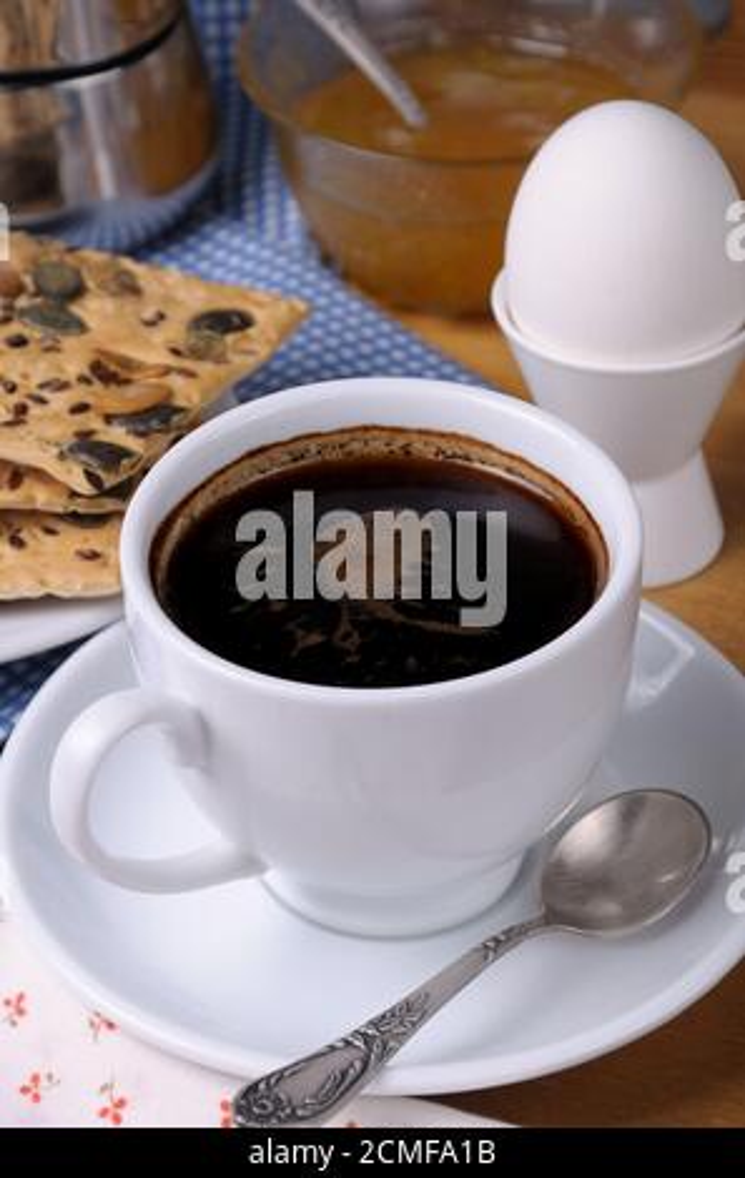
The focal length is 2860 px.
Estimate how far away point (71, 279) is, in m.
0.65
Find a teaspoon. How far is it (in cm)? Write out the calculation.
Location: (575, 896)
Edge pixels: (239, 1126), (701, 810)
Size in the image = √((701 − 239)² + (1126 − 810)²) = 560 px
True size ≈ 9.6 cm
Depth = focal length × true size ÷ size in the image = 2860 × 9.6 ÷ 560 = 49.0 cm
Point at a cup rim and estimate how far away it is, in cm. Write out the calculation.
Location: (407, 693)
Edge pixels: (121, 547), (638, 542)
Size in the image = √((638 − 121)² + (547 − 542)²) = 517 px
True size ≈ 8.6 cm
Depth = focal length × true size ÷ size in the image = 2860 × 8.6 ÷ 517 = 47.6 cm
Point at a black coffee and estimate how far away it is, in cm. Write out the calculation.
Location: (367, 617)
Edge pixels: (156, 567), (603, 552)
Size in the image = √((603 − 156)² + (567 − 552)²) = 447 px
True size ≈ 7.6 cm
Depth = focal length × true size ÷ size in the image = 2860 × 7.6 ÷ 447 = 48.6 cm
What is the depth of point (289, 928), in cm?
49.6
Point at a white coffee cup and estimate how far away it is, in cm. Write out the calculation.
Location: (342, 750)
Edge pixels: (121, 886), (633, 500)
Size in the image = √((633 − 121)² + (886 − 500)²) = 641 px
True size ≈ 10.4 cm
Depth = focal length × true size ÷ size in the image = 2860 × 10.4 ÷ 641 = 46.4 cm
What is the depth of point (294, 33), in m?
0.72
